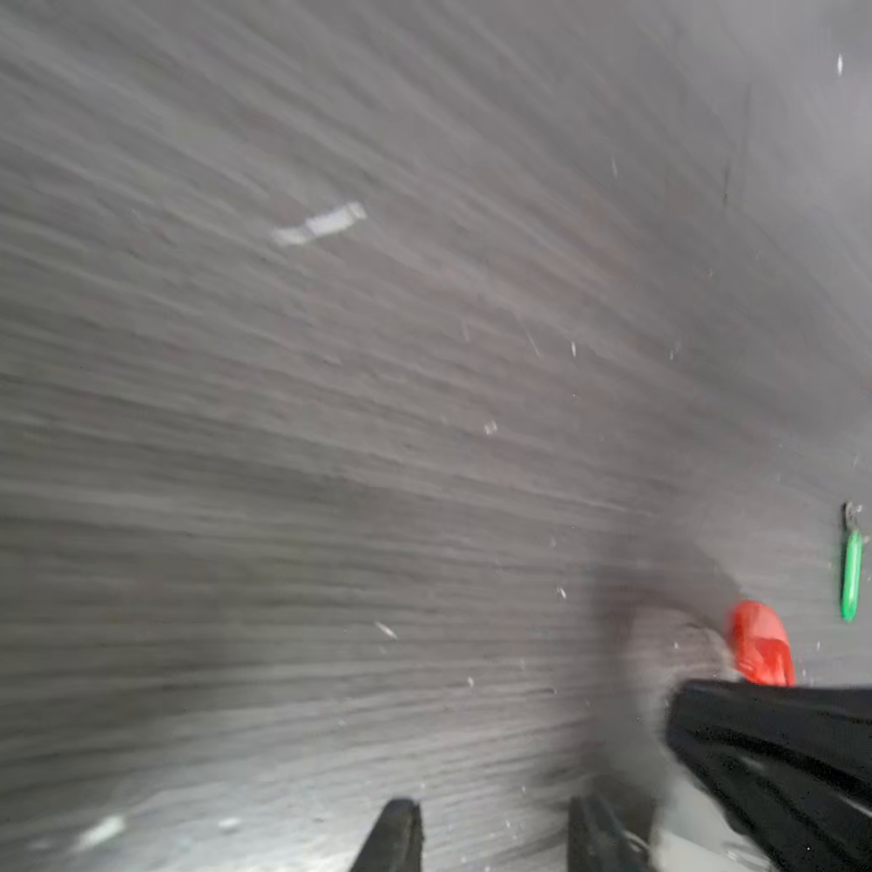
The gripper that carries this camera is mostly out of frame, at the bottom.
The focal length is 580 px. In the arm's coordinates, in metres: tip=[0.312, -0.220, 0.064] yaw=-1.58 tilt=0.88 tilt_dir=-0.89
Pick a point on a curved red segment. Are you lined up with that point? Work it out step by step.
Curved red segment: pixel (757, 633)
Going straight down, the gripper lands at: (344, 754)
Error right in the image ≈ 0.176 m
Error up in the image ≈ 0.006 m
Image right, in the arm's axes = (cos(yaw), sin(yaw)) = (cos(-1.58), sin(-1.58)) = (-0.009, -1.000)
Image up, in the arm's axes = (-sin(yaw), cos(yaw)) = (1.000, -0.009)
Move = error right * image right + error up * image up = 0.176 * (-0.009, -1.000) + 0.006 * (1.000, -0.009) = (0.004, -0.176) m
New position = tip + move = (0.312, -0.220) + (0.004, -0.176) = (0.316, -0.396) m
Distance to move = sqrt(0.004^2 + (-0.176)^2) = 0.176 m
Lined up (within 0.02 m)? 0.176 >= 0.02, so no
